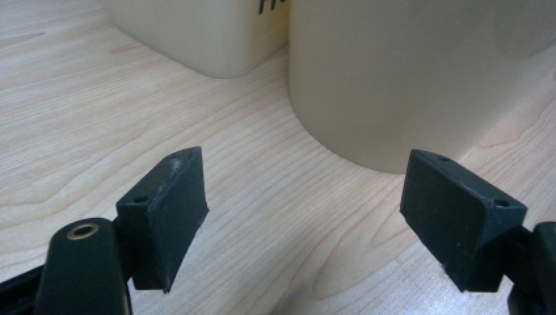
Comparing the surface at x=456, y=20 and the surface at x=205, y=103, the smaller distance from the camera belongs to the surface at x=456, y=20.
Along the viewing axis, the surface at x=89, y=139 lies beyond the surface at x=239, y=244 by 3.1 cm.
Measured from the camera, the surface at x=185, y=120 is 18.2 cm away.
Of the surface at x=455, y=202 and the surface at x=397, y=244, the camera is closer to the surface at x=455, y=202.
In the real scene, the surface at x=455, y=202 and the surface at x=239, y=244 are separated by 9.6 cm, point to point.
